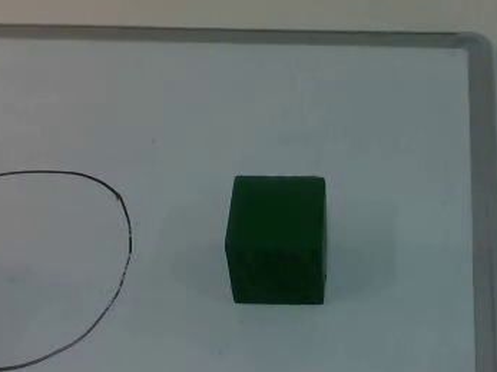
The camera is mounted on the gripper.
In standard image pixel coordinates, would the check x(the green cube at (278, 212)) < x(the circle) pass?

no

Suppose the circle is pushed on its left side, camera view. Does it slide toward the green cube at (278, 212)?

yes

